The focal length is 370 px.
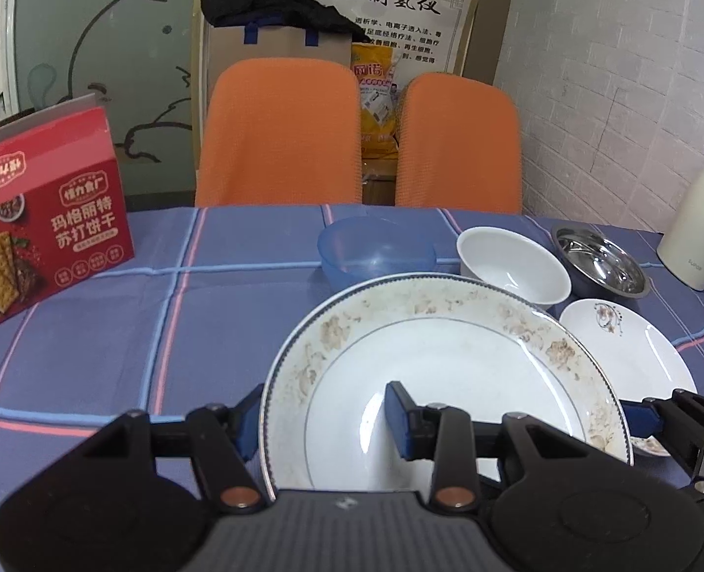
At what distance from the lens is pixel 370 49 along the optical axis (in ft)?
3.342

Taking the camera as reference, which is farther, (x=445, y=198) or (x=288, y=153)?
(x=445, y=198)

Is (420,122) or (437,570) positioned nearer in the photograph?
(437,570)

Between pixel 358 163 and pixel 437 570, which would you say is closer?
pixel 437 570

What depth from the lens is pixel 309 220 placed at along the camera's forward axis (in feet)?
1.313

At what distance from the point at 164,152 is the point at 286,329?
1.243 metres

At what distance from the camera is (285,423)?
123mm

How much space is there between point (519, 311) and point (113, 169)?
0.326 m

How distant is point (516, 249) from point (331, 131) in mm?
541

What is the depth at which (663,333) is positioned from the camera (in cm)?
32.5

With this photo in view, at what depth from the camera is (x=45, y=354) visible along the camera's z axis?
0.211 m

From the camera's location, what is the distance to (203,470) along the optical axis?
65mm

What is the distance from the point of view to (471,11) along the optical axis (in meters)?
0.972

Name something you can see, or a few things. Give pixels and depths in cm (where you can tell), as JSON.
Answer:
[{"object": "smaller floral plate", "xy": [633, 353], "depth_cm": 28.5}, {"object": "red cracker box", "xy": [29, 235]}, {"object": "steel bowl", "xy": [601, 267], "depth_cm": 37.8}, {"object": "white bowl", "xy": [513, 265], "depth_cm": 34.7}, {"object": "white thermos jug", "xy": [697, 226]}, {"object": "blue plastic bowl", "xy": [373, 250], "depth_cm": 34.9}]

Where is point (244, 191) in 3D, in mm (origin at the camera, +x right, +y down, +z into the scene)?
(-239, -213, 774)

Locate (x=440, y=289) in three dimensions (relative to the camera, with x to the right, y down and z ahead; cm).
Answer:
(4.4, 0.2, 18.1)

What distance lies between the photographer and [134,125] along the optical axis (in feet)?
3.545

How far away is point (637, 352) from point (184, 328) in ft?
1.381
